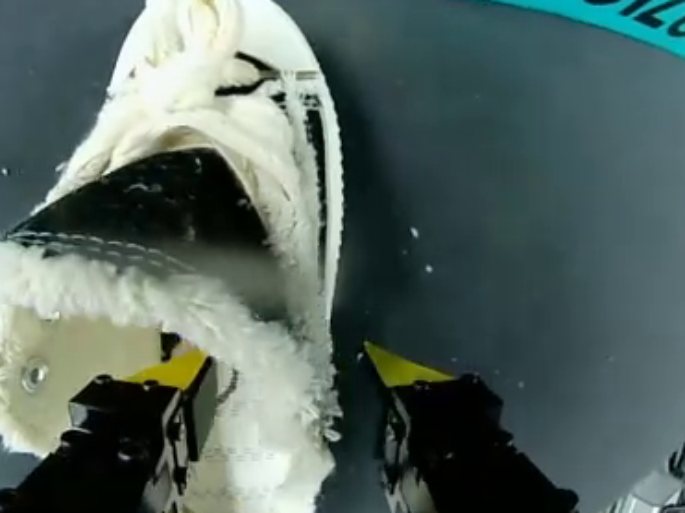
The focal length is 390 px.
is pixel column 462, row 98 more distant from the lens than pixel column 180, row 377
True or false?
true
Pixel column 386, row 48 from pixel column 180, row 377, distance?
18.2 cm
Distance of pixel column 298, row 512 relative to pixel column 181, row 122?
13.5 cm
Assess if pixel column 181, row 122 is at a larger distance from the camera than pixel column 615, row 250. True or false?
false
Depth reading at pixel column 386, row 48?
18.6 cm
